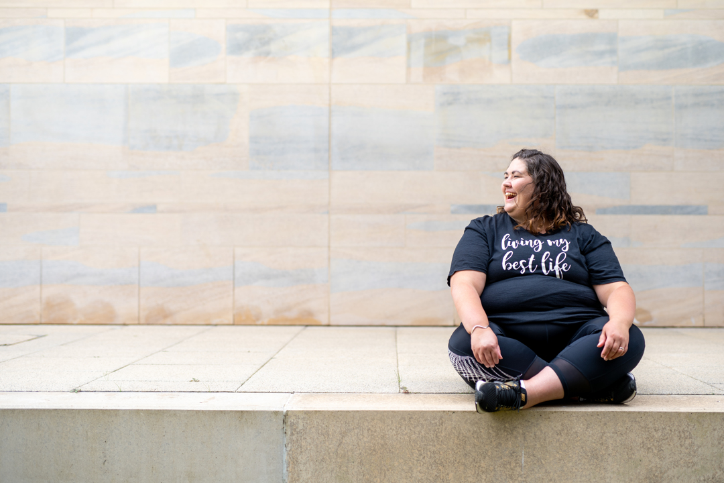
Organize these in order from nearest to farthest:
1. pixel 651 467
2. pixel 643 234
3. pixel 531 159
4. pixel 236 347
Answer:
pixel 651 467 → pixel 531 159 → pixel 236 347 → pixel 643 234

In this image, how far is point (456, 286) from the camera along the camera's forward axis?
2.62 meters

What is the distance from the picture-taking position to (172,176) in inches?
209

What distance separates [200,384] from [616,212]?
439 cm

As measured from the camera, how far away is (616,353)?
2.30 meters

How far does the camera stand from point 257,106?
5297mm

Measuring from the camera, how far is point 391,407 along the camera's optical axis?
244 cm

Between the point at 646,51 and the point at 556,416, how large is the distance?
4.47 metres

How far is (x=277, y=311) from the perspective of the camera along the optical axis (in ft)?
17.5

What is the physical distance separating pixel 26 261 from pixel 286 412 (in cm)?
437

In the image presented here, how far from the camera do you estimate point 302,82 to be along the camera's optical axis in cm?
529

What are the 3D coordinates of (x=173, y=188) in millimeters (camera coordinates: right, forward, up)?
(-1985, 5305, 563)

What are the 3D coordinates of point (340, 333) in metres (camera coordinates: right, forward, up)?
(-0.21, 4.91, -0.89)

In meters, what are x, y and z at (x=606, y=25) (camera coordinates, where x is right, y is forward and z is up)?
(2.54, 5.23, 2.25)

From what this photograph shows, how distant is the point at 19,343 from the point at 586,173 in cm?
554

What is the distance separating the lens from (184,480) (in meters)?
2.43

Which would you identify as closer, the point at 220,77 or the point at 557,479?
the point at 557,479

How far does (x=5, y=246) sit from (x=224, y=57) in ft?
10.0

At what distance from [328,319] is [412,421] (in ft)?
9.78

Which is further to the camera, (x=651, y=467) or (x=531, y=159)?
(x=531, y=159)

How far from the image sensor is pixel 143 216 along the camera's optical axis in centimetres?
531

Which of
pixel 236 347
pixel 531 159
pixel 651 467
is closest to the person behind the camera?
pixel 651 467

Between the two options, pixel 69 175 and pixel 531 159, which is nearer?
pixel 531 159
